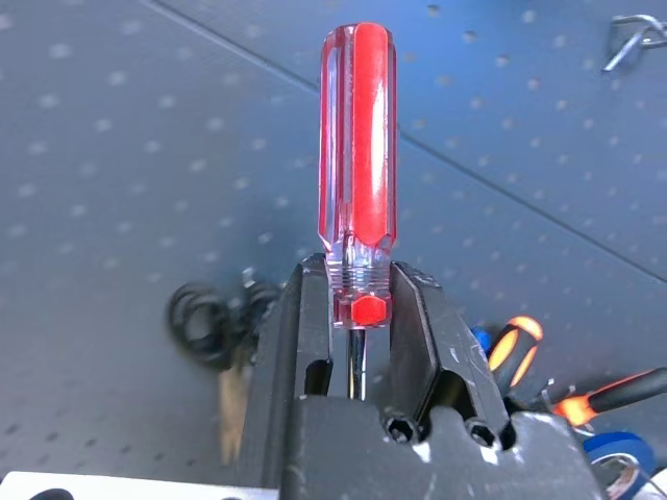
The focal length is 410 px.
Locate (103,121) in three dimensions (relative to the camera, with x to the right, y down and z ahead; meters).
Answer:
(-0.113, -0.066, 0.204)

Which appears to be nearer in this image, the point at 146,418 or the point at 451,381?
the point at 451,381

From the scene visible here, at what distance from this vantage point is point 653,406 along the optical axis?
0.366 meters

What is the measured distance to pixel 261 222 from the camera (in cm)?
23.9

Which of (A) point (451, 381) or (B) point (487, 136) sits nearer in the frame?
(A) point (451, 381)

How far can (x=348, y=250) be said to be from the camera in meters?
0.117

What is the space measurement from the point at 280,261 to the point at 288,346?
17.1cm

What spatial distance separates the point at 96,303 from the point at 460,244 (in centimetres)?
22.8

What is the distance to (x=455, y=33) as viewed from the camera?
21.8 centimetres

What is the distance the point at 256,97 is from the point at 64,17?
0.090 m

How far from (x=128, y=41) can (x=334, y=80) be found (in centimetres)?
13.0

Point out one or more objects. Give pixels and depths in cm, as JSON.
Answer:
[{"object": "slim red-handled screwdriver", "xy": [356, 157], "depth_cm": 11.6}]

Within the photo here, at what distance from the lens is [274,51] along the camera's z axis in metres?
0.205

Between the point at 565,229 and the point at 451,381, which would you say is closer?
the point at 451,381

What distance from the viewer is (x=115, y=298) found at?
244 millimetres

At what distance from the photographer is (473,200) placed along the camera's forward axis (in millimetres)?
258

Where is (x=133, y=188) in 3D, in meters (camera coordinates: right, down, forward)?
(-0.105, -0.035, 0.219)

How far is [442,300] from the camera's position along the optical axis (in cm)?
9.9
